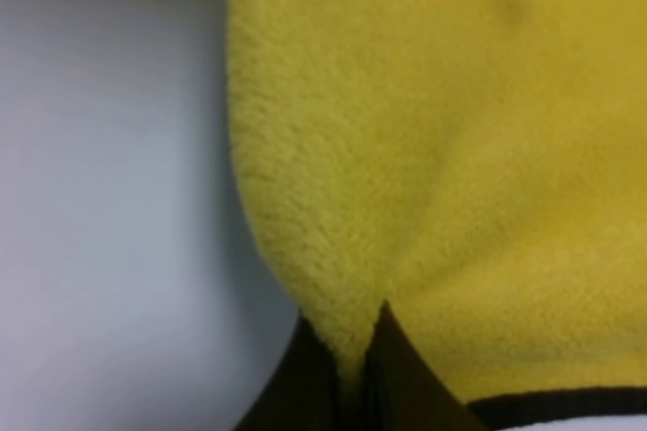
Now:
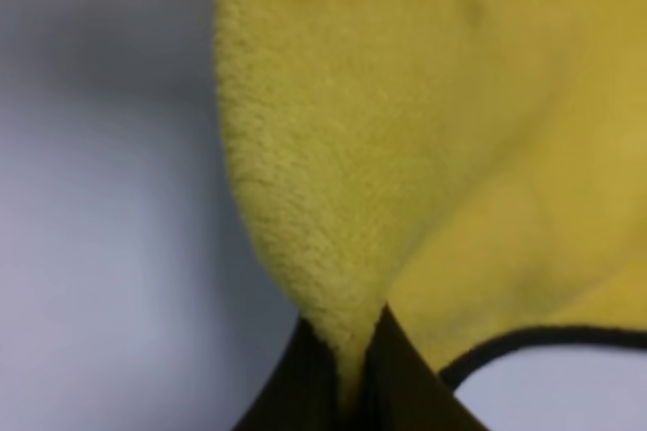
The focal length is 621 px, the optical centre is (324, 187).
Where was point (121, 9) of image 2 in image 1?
out of view
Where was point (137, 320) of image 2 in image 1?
out of view
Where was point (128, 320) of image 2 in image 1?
out of view
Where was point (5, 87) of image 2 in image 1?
out of view
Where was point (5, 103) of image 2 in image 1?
out of view
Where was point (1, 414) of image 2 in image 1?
out of view
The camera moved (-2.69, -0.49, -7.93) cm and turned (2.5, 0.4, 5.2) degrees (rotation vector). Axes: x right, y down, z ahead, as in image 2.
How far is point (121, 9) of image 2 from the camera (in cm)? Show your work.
Same point in image 1: out of view, so can't triangulate
Depth: about 21.0 cm
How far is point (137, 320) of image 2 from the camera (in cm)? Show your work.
Same point in image 1: out of view, so can't triangulate
Depth: about 22.3 cm
